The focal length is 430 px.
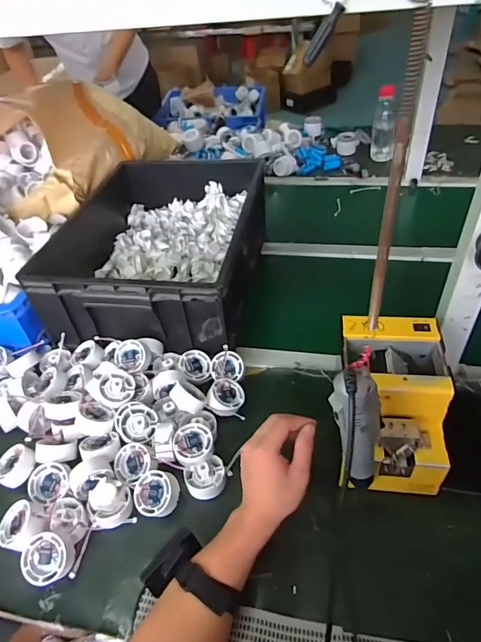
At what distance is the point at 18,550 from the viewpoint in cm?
51.7

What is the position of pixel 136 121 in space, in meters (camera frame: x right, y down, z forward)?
(-0.265, -0.510, 1.108)

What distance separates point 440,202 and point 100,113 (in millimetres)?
881

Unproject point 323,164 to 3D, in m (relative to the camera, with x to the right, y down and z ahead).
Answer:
(0.248, -0.466, 1.294)

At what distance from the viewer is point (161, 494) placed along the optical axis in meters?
0.553

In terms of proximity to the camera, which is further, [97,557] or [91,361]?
[91,361]

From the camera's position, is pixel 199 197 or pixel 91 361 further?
pixel 199 197

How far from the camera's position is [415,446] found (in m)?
0.509

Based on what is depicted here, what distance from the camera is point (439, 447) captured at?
52.0 centimetres

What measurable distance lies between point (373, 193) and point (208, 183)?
0.452m

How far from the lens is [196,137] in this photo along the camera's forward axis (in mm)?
1360

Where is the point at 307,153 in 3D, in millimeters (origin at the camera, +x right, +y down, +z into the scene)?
(205, -511, 1318)

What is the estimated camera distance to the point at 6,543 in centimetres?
52.5

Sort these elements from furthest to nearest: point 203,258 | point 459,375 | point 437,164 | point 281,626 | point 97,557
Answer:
1. point 437,164
2. point 203,258
3. point 459,375
4. point 97,557
5. point 281,626

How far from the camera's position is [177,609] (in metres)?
0.440

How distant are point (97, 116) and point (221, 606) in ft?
3.438

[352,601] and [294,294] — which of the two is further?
[294,294]

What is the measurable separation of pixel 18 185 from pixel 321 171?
0.814 metres

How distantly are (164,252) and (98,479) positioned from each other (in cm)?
47.8

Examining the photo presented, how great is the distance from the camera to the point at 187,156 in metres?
1.350

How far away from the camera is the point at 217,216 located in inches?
38.13

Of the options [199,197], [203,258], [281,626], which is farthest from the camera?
[199,197]

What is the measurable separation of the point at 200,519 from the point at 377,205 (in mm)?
923
